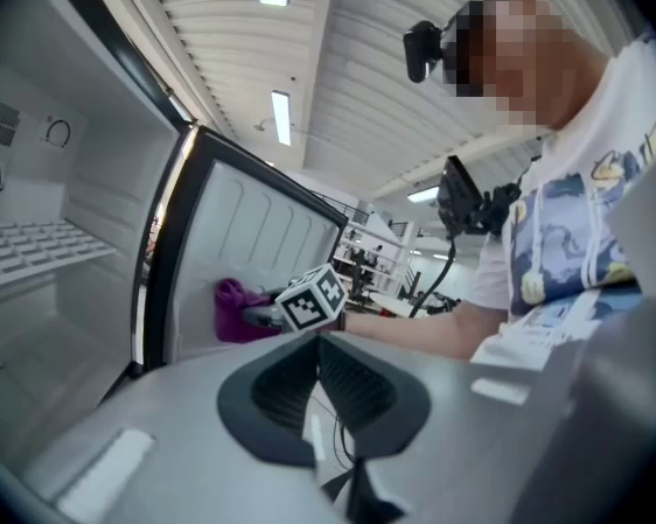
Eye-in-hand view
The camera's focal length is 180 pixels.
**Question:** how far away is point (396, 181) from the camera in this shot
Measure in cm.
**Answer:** 300

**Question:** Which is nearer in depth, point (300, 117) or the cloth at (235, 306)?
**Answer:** cloth at (235, 306)

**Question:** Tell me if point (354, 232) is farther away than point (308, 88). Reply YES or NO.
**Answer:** YES

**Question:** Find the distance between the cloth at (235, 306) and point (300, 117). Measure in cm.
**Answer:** 282

